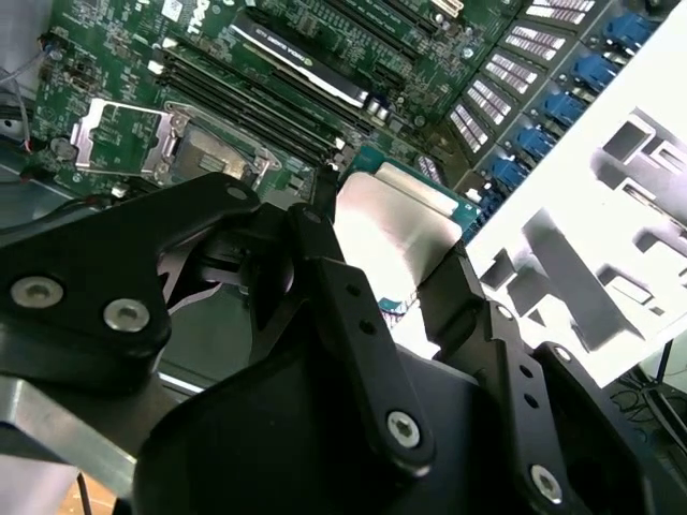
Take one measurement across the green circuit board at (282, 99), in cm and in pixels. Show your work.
Real size ~ 33.2 cm
Edge pixels: (37, 99), (455, 99)
Size in pixels = 455 - 37 = 418 px
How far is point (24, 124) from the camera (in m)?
0.361
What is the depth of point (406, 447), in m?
0.062
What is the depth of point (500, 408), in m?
0.082
